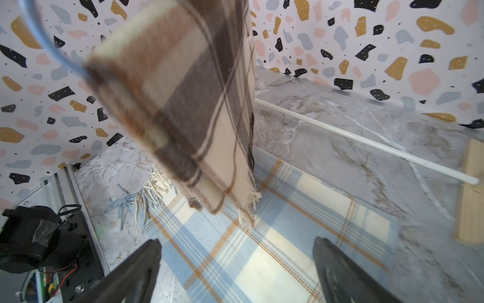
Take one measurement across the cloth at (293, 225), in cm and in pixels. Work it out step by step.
Actual size ≈ 49.9 cm
Edges: (139, 224), (398, 226)
Apparent size = √((398 − 139)² + (226 − 224)²) = 259 px
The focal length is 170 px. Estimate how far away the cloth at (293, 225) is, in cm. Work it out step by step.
Depth = focal length × actual size ÷ apparent size = 170 × 49.9 ÷ 259 = 32.8 cm
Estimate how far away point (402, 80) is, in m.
0.43
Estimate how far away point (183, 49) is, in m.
0.10
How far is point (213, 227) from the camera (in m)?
0.34
